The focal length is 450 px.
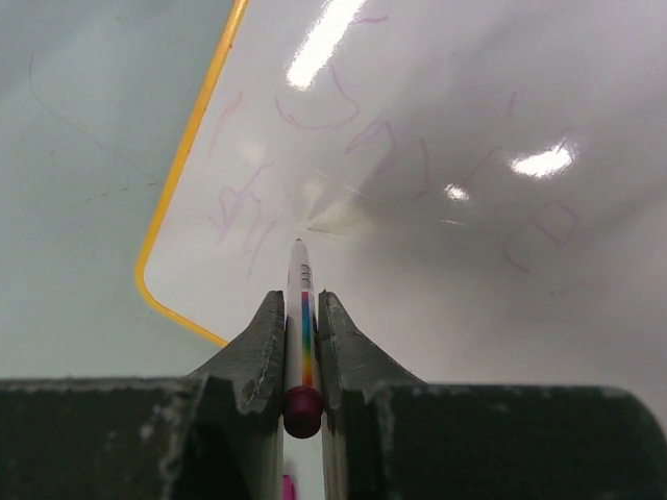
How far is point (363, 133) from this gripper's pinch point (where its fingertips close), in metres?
0.098

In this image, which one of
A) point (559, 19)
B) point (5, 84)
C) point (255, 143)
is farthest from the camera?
point (5, 84)

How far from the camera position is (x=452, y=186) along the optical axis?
217mm

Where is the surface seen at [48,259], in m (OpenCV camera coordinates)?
(-0.196, 0.007, 0.294)

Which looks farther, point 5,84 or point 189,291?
point 5,84

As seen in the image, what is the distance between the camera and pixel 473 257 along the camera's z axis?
9.14 inches

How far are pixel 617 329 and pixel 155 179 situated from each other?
1.008 feet

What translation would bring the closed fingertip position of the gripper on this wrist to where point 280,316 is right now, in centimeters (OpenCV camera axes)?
(-0.4, 0.0, -3.0)

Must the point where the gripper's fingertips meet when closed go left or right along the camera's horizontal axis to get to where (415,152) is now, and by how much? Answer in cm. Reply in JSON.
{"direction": "right", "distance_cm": 4.8}

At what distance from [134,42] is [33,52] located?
2.96 inches

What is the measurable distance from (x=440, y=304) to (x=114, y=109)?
0.278 metres

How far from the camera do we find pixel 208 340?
306mm

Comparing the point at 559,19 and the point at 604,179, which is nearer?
the point at 559,19

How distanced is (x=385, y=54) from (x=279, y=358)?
150mm

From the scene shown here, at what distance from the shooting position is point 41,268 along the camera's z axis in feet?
0.955

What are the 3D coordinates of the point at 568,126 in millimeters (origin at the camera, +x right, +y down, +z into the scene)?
(100, -53, 197)

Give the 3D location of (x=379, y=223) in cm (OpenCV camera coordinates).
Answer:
(2.3, -1.4, 23.1)

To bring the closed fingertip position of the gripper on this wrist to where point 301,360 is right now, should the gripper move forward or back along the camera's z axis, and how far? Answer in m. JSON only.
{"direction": "back", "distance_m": 0.047}

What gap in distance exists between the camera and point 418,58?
0.194 m

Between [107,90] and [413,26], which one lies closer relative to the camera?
[413,26]

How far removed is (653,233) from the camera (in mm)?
207

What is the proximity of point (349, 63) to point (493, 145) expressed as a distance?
0.243 ft

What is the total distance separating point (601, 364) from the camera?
0.259m

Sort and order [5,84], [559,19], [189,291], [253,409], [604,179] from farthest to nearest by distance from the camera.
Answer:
[5,84] → [189,291] → [604,179] → [559,19] → [253,409]

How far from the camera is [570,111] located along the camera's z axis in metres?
0.194

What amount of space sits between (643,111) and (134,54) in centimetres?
34.2

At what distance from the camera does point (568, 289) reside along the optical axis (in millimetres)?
227
